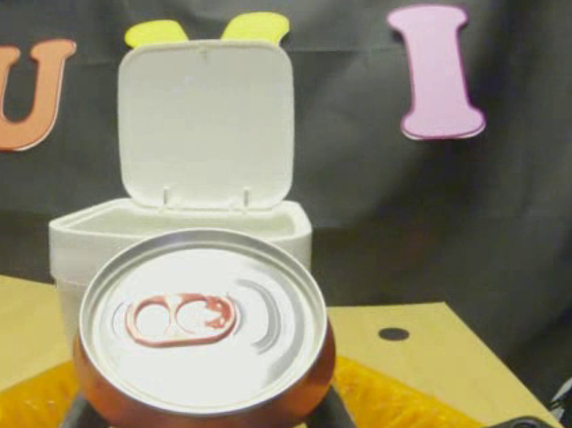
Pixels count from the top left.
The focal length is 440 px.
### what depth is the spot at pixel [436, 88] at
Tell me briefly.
Estimated at 75.4 cm.

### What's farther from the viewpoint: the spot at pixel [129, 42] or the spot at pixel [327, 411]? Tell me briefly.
It would be the spot at pixel [129, 42].

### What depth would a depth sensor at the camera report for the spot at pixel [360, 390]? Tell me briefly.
That's 12.6 cm.

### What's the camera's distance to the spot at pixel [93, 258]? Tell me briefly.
About 27.7 cm.

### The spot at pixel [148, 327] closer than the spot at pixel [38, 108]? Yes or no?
yes

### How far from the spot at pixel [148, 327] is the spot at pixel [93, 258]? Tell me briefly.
Straight line: 20.2 cm.

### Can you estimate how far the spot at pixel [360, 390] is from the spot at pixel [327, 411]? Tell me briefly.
About 1.8 cm, straight-line.

